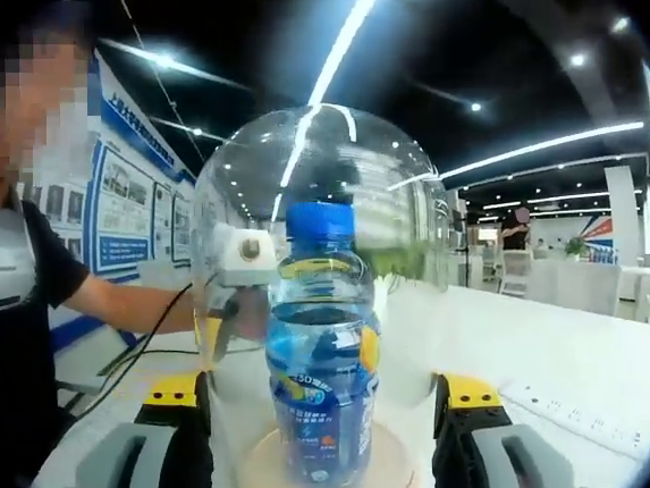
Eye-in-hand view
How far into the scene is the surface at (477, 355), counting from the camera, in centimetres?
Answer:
About 35 cm
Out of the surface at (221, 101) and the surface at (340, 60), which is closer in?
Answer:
The surface at (340, 60)
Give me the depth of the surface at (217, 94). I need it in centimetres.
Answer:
About 238 cm
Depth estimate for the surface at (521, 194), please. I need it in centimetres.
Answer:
About 368 cm
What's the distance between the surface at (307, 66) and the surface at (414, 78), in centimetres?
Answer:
About 117 cm
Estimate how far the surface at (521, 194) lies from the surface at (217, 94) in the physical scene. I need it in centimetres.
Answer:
About 561 cm
